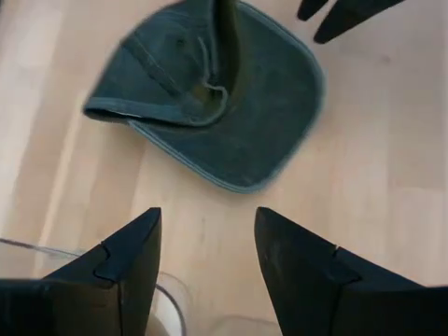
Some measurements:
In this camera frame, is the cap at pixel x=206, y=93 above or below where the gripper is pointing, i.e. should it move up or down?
up
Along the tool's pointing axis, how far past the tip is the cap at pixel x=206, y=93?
0.224 m
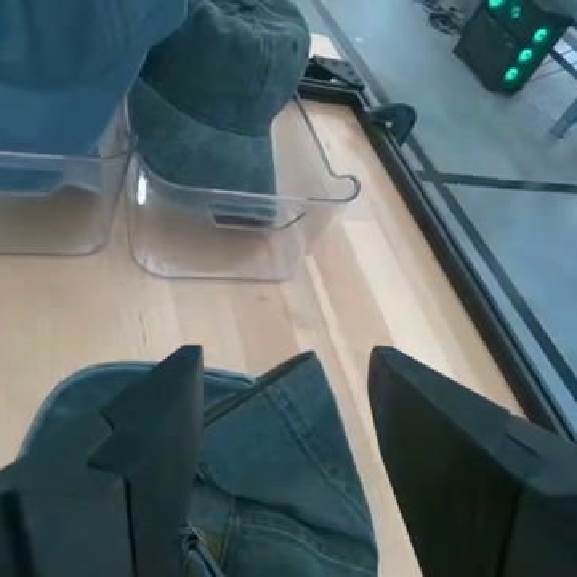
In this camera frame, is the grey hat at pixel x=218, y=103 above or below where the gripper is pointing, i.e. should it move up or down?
up
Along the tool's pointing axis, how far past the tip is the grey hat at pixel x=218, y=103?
0.364 m
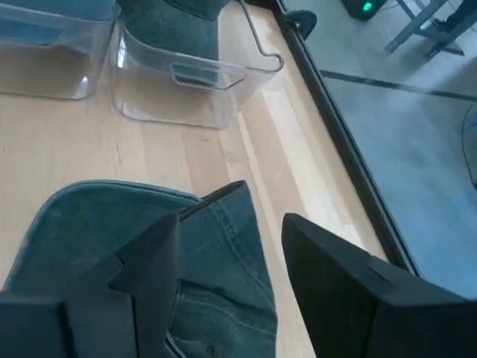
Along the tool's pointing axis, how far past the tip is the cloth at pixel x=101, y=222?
0.128 m
